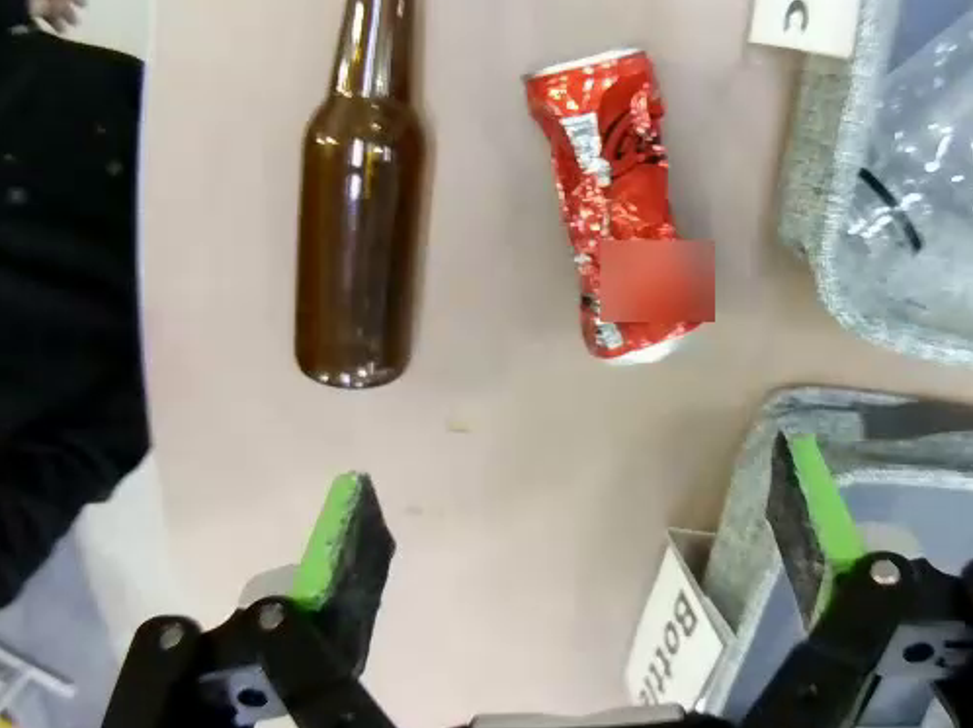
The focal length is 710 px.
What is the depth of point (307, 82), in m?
0.309
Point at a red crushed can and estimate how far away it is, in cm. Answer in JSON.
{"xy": [620, 227], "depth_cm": 27.5}
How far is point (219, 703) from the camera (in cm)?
8.8
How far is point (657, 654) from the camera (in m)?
0.348
